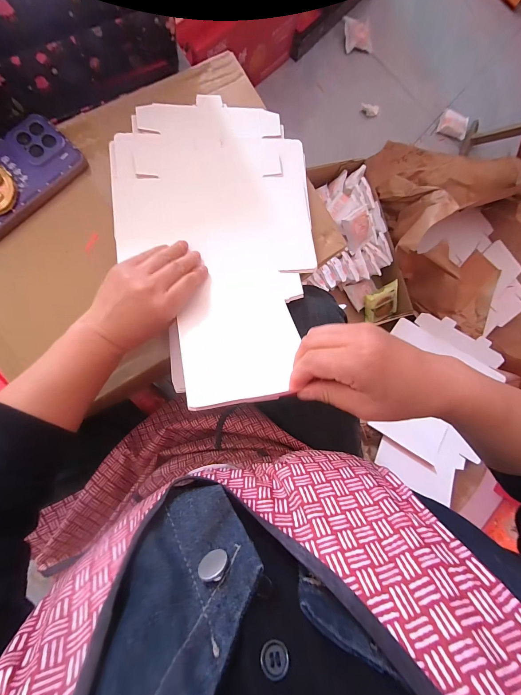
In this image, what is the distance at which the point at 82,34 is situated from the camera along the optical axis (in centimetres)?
31.3

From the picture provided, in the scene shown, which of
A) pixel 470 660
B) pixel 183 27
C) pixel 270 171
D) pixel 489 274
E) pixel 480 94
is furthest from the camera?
pixel 480 94

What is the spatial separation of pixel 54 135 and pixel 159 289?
24.5 cm

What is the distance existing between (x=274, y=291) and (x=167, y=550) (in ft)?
0.893

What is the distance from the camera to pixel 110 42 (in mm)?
334

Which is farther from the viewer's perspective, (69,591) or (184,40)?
(184,40)

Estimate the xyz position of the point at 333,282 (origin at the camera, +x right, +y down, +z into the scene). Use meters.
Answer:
(0.196, -0.172, 0.761)

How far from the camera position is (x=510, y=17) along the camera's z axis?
107.5 cm

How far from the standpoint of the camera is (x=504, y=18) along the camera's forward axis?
1.072m

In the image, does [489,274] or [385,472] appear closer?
[385,472]

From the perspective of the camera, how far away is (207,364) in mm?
264

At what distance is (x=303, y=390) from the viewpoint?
238 mm

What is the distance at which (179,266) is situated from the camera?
0.289 metres

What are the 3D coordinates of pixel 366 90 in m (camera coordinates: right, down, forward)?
(0.341, -0.827, 0.931)

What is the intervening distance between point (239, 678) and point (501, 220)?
1151 mm

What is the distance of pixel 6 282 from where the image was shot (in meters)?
0.318

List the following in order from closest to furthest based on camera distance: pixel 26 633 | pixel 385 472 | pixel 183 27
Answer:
pixel 26 633
pixel 385 472
pixel 183 27

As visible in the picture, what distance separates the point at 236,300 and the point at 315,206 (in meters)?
0.185

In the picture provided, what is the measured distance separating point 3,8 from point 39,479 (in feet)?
1.410

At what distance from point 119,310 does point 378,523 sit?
0.866 feet

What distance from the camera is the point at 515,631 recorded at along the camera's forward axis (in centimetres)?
11.4

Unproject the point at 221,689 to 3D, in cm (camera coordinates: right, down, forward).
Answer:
(-1.6, 13.5, 10.5)

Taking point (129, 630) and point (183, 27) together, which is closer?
point (129, 630)
